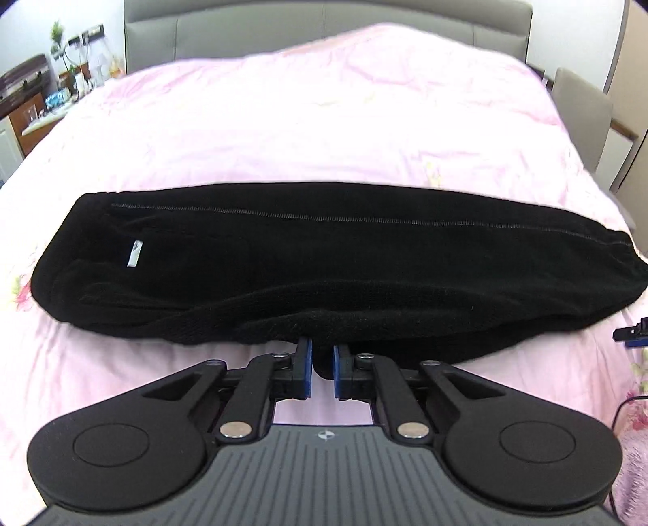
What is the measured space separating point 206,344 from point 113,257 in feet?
0.540

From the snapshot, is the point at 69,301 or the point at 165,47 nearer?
the point at 69,301

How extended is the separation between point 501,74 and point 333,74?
0.628m

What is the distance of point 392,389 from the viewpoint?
0.080m

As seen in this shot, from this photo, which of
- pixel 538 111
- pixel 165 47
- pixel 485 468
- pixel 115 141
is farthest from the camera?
pixel 165 47

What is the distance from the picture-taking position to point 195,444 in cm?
5.2

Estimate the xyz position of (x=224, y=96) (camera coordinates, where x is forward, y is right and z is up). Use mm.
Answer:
(618, -246, 419)

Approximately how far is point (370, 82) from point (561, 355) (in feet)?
2.577

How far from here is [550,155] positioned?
1.763ft

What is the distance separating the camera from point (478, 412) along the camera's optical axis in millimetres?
62

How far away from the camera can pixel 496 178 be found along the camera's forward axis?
18.39 inches

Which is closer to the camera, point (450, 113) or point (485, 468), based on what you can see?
point (485, 468)

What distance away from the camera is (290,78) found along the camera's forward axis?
0.698m

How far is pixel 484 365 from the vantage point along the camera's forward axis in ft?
0.740

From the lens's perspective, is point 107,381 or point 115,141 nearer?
point 107,381

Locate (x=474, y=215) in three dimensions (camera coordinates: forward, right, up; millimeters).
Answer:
(347, 190, 68)

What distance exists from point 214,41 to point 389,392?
137.1 cm

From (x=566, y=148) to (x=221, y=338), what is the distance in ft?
3.087

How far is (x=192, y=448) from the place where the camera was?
5.1cm

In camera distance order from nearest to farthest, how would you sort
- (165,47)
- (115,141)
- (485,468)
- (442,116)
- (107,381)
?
(485,468)
(107,381)
(115,141)
(442,116)
(165,47)

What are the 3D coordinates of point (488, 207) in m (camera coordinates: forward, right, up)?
(0.357, 0.219, 0.082)

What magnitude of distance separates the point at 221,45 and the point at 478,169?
1.114 m

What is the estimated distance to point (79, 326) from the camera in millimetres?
230
